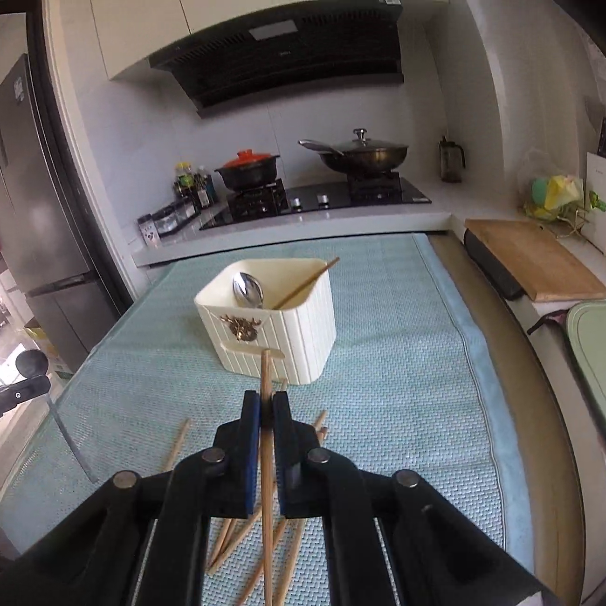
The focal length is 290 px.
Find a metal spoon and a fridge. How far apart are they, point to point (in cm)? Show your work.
Metal spoon: at (249, 293), depth ≈ 45.3 cm
Fridge: at (47, 255), depth ≈ 99.7 cm
Difference across the image ≈ 99.0 cm
Depth difference = 99.7 - 45.3 = 54.4 cm
Straight-line distance = √(difference across the image² + depth difference²) = √(99.0² + 54.4²) = 113.0 cm
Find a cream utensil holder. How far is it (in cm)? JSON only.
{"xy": [298, 333], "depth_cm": 32.8}
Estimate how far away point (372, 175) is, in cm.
82.4
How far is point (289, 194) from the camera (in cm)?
107.6
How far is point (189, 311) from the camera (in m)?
0.63
